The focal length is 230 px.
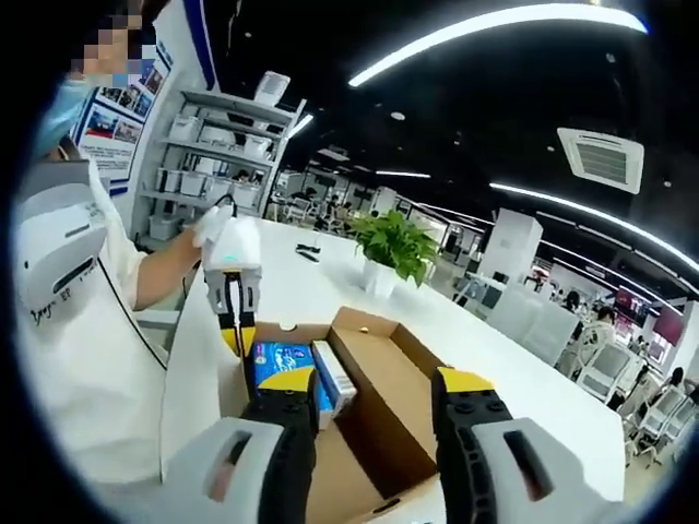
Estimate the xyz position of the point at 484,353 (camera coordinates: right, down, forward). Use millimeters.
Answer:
(403, 303, 687)

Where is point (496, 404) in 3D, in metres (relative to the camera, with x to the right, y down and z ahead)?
(0.048, 0.052, 0.065)

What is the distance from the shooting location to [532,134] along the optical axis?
6.137 feet

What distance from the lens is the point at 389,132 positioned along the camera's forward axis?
368.9cm

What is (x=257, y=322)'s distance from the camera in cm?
31.2

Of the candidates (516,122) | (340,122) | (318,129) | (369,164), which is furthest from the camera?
(369,164)

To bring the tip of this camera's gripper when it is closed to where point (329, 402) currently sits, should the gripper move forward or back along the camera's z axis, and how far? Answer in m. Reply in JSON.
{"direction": "forward", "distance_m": 0.132}

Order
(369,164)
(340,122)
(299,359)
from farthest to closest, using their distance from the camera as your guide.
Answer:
(369,164) > (340,122) > (299,359)

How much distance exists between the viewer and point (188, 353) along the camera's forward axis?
0.276m

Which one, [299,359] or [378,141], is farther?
[378,141]

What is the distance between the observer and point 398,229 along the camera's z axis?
32.81 inches

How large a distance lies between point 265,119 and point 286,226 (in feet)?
5.105

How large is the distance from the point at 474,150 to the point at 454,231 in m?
2.331

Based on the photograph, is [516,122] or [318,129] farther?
[318,129]

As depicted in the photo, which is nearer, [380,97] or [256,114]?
[256,114]

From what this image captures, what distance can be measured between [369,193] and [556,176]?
4092 millimetres

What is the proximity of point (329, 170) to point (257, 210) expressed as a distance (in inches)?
134.55

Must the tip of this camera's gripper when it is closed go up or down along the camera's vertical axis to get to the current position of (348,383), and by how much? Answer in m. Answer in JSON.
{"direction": "down", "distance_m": 0.108}

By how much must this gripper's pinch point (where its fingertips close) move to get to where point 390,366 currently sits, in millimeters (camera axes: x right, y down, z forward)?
(25, 108, 223)

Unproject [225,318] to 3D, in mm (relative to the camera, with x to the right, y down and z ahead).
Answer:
(-193, 71, 264)

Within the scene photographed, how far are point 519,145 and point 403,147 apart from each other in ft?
7.850

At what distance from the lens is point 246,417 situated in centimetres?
6.1

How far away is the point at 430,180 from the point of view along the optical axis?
4998 millimetres

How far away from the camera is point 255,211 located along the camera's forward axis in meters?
2.262

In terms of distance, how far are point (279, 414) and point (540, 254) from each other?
6.274 metres

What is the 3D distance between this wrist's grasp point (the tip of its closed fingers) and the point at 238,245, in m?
0.201

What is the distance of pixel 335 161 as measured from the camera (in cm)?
507.5
